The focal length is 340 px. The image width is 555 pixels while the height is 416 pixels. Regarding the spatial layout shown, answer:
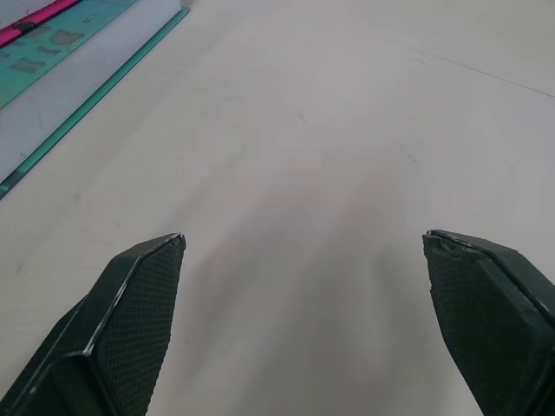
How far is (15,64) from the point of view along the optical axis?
0.574ft

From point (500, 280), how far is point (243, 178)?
11.8 centimetres

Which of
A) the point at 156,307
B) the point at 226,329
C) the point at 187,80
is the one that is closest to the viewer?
the point at 156,307

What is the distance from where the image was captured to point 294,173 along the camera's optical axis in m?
0.17

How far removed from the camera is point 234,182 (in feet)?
0.53

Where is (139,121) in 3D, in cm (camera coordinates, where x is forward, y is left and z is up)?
(18.6, 7.3, 4.7)

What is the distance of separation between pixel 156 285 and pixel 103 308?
0.060ft

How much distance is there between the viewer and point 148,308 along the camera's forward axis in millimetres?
74

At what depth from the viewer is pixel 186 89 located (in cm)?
20.4

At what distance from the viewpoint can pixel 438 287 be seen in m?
0.09

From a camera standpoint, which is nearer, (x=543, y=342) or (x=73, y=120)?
(x=543, y=342)

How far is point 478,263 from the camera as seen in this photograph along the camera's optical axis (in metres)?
0.07

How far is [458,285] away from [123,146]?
6.37 inches

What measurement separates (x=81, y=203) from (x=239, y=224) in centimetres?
7.3

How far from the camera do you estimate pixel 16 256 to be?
0.454 ft

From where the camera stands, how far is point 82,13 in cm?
20.9

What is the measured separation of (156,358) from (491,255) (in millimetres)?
76

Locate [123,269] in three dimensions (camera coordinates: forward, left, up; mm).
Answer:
(71, 31, -13)

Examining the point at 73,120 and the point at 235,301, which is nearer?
the point at 235,301

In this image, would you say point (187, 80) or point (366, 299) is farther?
point (187, 80)

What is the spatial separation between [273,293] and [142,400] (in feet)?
0.23

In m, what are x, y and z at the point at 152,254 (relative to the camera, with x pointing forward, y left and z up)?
(0.080, 0.028, -0.011)

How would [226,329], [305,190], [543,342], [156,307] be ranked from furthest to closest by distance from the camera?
[305,190], [226,329], [156,307], [543,342]
